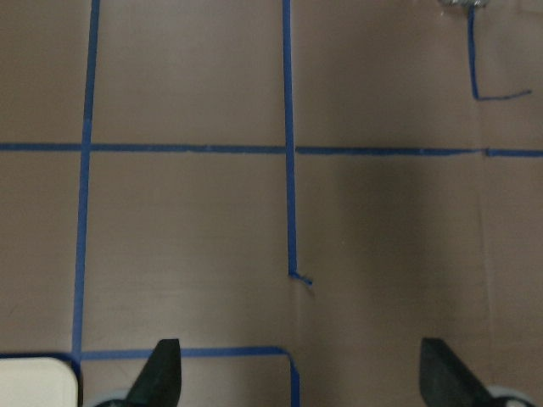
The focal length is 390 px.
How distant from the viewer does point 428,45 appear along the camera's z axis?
1.560 feet

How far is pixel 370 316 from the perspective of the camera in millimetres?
465

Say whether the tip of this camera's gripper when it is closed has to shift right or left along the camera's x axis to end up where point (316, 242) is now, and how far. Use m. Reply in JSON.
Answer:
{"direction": "right", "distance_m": 0.038}

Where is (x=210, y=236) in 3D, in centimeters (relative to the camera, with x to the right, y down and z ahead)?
(-7.3, 3.7, 45.8)

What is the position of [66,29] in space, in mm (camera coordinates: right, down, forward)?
(-241, -205, 456)

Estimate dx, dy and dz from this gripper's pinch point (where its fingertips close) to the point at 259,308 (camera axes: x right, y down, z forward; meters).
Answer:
(-0.029, 0.063, 0.299)

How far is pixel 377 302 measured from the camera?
46.5cm

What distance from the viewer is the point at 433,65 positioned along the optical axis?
1.559ft

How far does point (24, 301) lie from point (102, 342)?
10.0 cm

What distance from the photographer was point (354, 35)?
1.548 feet

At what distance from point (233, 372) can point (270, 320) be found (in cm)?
7.4

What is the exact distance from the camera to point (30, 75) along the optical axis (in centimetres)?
45.3

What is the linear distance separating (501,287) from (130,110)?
487 millimetres

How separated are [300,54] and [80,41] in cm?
25.8

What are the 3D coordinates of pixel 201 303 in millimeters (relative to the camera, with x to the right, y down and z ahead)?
(-84, 114, 456)

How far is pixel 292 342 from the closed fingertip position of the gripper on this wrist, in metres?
0.32

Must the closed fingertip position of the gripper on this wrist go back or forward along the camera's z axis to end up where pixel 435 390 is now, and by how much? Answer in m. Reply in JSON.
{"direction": "back", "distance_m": 0.028}

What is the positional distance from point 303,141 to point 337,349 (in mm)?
249

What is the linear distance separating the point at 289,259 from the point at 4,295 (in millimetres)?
328

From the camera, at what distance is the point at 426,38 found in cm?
47.6

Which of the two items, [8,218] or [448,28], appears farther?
[448,28]

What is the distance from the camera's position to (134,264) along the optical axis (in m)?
0.45

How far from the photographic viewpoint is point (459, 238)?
0.47 m
